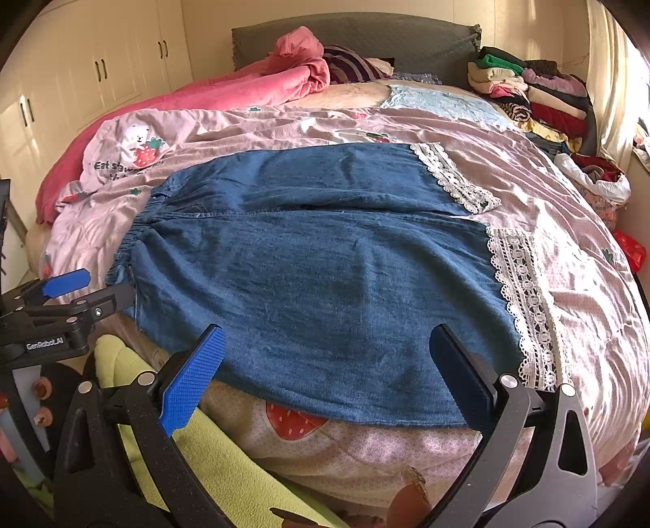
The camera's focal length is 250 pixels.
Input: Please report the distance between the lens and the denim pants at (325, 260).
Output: I'd say 0.220 m.
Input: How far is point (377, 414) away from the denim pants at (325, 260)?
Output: About 0.134 m apart.
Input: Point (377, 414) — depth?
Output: The camera is 0.147 m from point (377, 414).
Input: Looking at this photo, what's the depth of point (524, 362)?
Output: I'd say 0.137 m.
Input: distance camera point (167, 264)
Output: About 0.228 m from the camera.
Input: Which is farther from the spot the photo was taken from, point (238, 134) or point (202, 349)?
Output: I'd go with point (238, 134).
